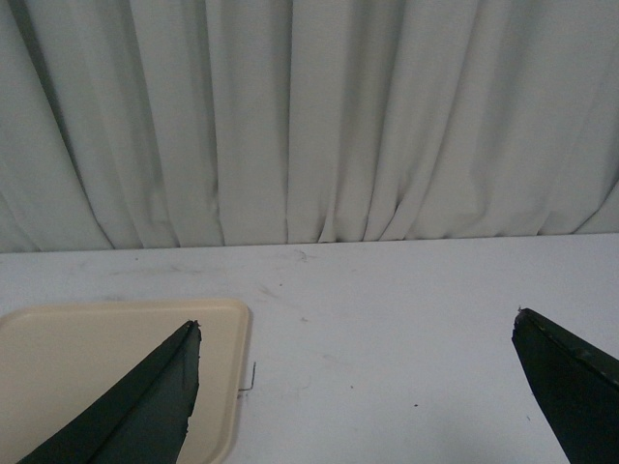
How far is the spot at column 65, row 203 from where the picture was taken?
A: 43.4 inches B: 21.4 inches
Answer: B
In this photo, does the spot at column 387, row 82 lie less than 36 inches from the point the shot was taken from?
A: Yes B: No
Answer: A
Please determine how far apart the spot at column 378, row 371 and the spot at column 166, row 367 are.
A: 14.2 inches B: 7.9 inches
Answer: A
distance from the spot at column 65, row 203 to the spot at column 387, row 82?
A: 35.6 inches B: 68.2 inches C: 18.6 inches
Answer: C
What's the depth of the spot at column 166, row 367 in this frame?
A: 0.7 inches B: 1.5 inches C: 3.1 inches D: 0.4 inches
Answer: C
What's the distance from my viewpoint to the spot at column 458, row 142?
A: 14.6 inches B: 20.6 inches
Answer: B
What's the distance to the spot at column 378, row 371 from the camera position?
A: 15.9 inches B: 24.5 inches
Answer: A
camera to the spot at column 599, row 222 distance pls
A: 24.8 inches B: 38.7 inches
Answer: A
